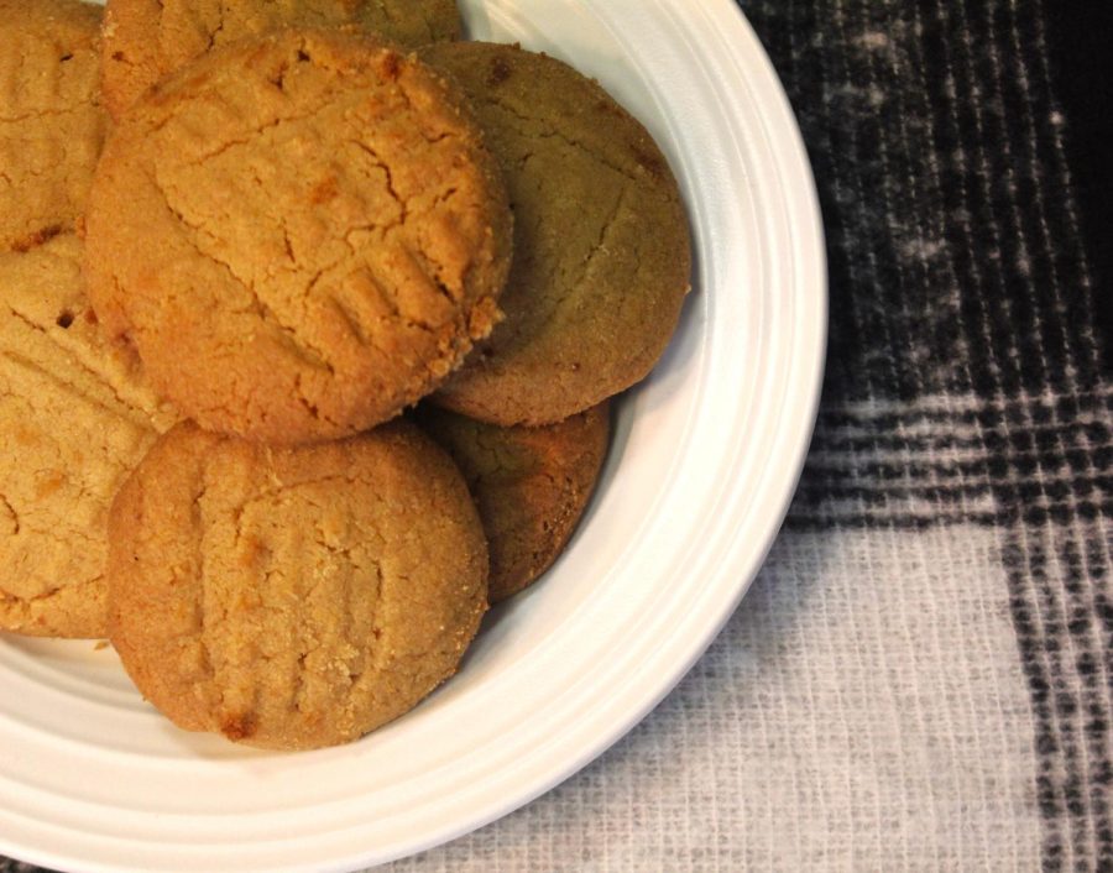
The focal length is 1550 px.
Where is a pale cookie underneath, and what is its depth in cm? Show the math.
Position in the image: (569, 239)
Edge pixels: (554, 61), (580, 409)
Span in pixels = sqrt((580 - 554)^2 + (409 - 61)^2) = 349 px
Physical span: about 5.9 cm
Depth = focal length * physical span / span in pixels = 1550 * 5.9 / 349 = 26.2 cm
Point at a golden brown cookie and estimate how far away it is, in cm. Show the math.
Position in the image: (298, 236)
Edge pixels: (90, 285), (502, 188)
Span in pixels = sqrt((502 - 90)^2 + (285 - 188)^2) = 423 px
Physical span: about 6.5 cm
Depth = focal length * physical span / span in pixels = 1550 * 6.5 / 423 = 23.8 cm
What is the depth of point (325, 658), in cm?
25.6
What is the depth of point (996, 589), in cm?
29.6
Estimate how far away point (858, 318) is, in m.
0.304
